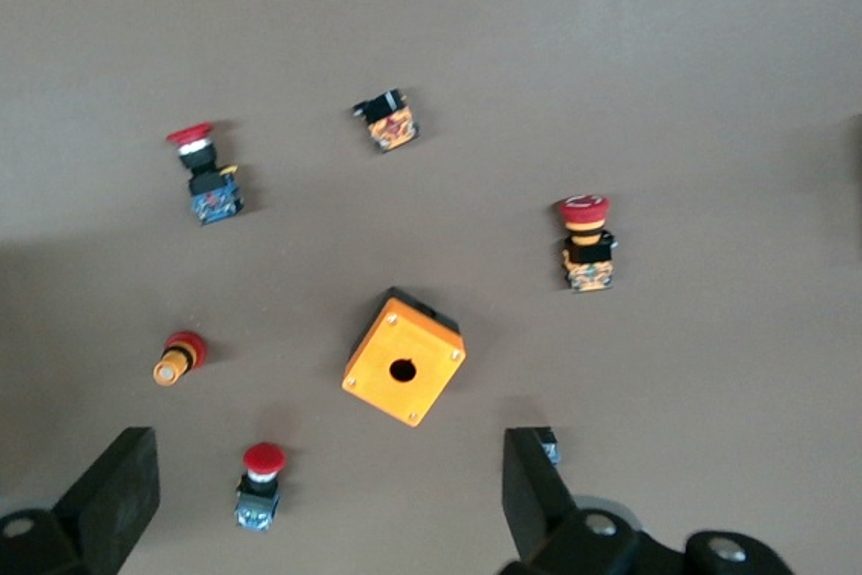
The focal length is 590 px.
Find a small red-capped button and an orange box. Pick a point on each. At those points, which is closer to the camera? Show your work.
Small red-capped button: pixel (257, 482), depth ≈ 54.8 cm
Orange box: pixel (405, 356), depth ≈ 46.6 cm
Compare the depths: 46.6 < 54.8
Closer: orange box
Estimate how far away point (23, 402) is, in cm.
56.9
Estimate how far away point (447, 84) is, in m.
0.470
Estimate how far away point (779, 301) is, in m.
0.504
